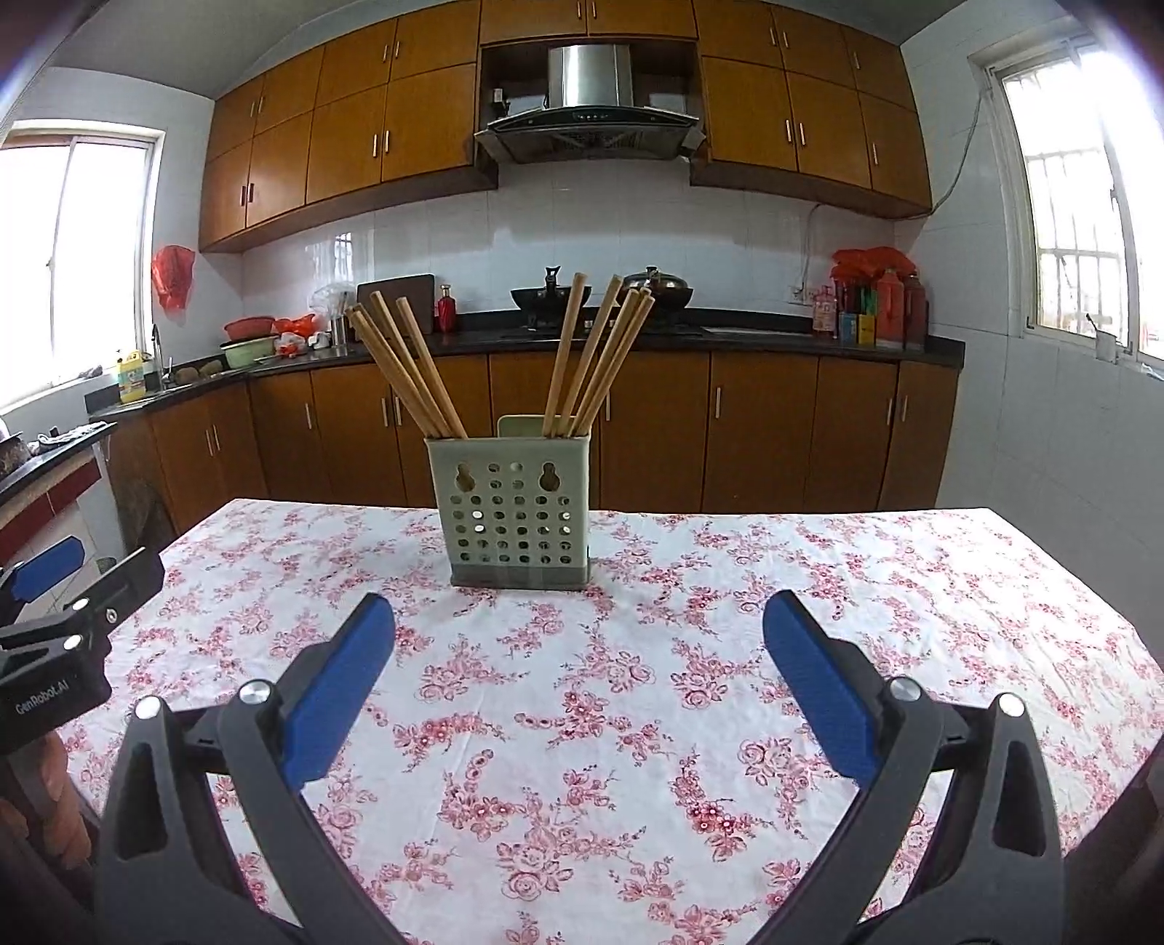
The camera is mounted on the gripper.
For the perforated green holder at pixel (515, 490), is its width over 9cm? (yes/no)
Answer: Yes
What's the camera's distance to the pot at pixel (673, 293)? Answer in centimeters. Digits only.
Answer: 152.1
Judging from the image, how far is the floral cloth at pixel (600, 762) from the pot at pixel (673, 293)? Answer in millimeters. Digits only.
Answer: 1578
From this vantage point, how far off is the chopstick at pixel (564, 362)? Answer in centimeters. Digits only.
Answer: 28.9
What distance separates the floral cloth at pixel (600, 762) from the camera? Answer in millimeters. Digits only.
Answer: 219
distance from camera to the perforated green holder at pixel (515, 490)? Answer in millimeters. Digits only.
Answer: 352
